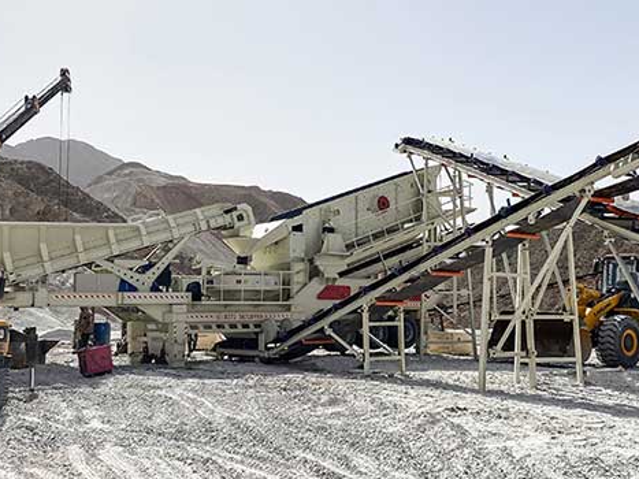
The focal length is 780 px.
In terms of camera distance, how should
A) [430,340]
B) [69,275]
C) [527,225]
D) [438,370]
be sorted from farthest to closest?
[69,275] → [430,340] → [438,370] → [527,225]

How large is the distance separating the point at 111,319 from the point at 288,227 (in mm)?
14386

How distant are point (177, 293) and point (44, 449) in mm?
8111

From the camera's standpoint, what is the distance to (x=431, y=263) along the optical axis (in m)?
12.7

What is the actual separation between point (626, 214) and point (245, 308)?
822 centimetres

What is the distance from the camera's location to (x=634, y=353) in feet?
47.1

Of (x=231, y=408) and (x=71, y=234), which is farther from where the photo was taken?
(x=71, y=234)

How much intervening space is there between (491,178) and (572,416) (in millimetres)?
7643

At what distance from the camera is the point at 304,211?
17110mm

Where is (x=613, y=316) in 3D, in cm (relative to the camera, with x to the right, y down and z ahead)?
(562, 148, 1467)

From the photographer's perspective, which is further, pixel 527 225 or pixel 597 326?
pixel 597 326

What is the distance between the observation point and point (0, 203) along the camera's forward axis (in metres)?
36.5

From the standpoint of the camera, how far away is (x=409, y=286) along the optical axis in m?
13.2

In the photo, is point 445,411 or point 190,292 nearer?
point 445,411

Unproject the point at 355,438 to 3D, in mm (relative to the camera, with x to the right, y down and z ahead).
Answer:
(327, 1825, 7137)

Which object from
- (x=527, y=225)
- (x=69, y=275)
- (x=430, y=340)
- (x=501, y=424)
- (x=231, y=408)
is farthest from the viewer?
(x=69, y=275)

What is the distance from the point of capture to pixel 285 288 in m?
16.4

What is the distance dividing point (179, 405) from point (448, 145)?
9832 millimetres

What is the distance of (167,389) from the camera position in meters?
10.7

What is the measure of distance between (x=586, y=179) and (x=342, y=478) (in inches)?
237

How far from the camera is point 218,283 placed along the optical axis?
15.8m

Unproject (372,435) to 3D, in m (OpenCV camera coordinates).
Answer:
(0.49, 1.82, 7.20)

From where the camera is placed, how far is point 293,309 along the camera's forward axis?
16.3 metres
